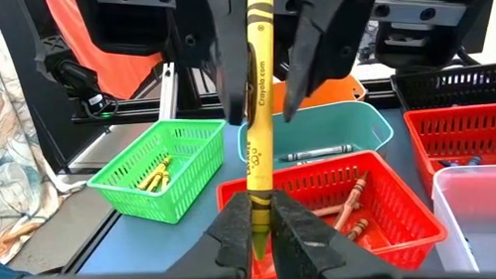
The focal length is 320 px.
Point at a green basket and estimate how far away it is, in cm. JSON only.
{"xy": [186, 139], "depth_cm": 45.6}
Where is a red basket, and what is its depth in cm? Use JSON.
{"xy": [405, 230], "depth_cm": 25.1}
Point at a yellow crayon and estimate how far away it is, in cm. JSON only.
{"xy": [261, 232], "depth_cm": 10.4}
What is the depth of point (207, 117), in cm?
56.7
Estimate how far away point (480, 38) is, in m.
2.124
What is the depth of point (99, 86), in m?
0.669
